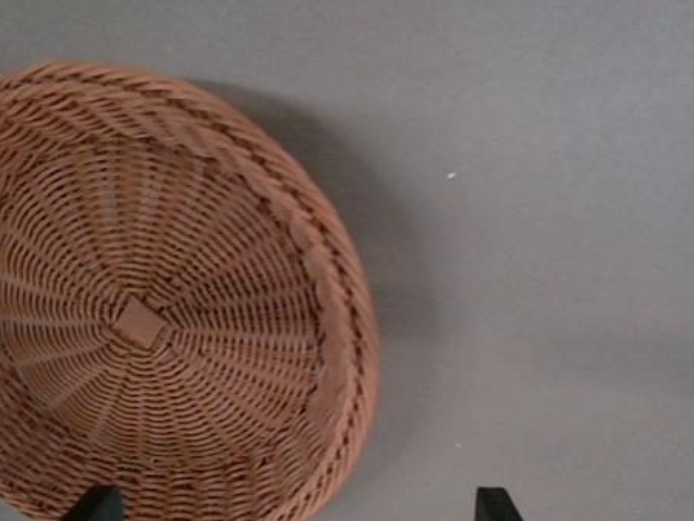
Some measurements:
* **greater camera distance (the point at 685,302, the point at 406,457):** The point at 406,457.
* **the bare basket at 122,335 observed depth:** 36.6cm.
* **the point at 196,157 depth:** 33.0cm.
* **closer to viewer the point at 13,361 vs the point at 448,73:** The point at 448,73.
